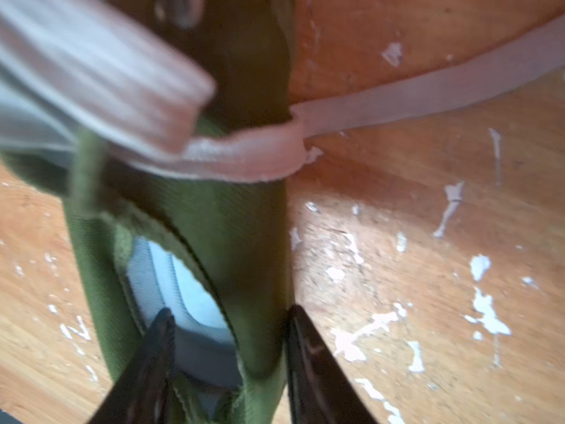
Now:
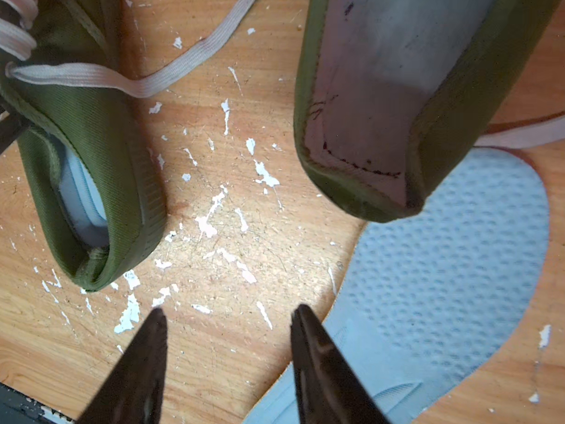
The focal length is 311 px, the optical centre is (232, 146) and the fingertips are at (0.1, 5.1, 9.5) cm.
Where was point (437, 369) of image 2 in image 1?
out of view
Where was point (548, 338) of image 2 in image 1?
out of view
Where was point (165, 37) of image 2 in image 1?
[367, 35]
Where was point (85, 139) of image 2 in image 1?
[229, 261]
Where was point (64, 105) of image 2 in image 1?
[206, 204]
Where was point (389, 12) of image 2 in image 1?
out of view
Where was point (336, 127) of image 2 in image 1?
out of view
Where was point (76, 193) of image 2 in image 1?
[154, 278]
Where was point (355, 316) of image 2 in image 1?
out of view
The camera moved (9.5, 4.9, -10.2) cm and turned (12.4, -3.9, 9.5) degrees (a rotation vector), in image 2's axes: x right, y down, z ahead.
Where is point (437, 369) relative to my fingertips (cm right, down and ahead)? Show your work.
Same point in image 1: out of view, so can't triangulate
Depth by eye ≈ 17.2 cm
Right of the camera ≈ 11.4 cm
Down from the camera ≈ 11.5 cm
From the fingertips = (right, down, depth) - fingertips = (11.4, 11.5, 17.2) - (0.1, 5.1, 9.5) = (11.3, 6.4, 7.7) cm
Between the fingers? no
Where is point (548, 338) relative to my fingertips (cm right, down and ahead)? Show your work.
Same point in image 1: out of view, so can't triangulate
Depth by eye ≈ 16.2 cm
Right of the camera ≈ 16.5 cm
Down from the camera ≈ 9.3 cm
From the fingertips = (right, down, depth) - fingertips = (16.5, 9.3, 16.2) - (0.1, 5.1, 9.5) = (16.4, 4.2, 6.7) cm
Between the fingers? no
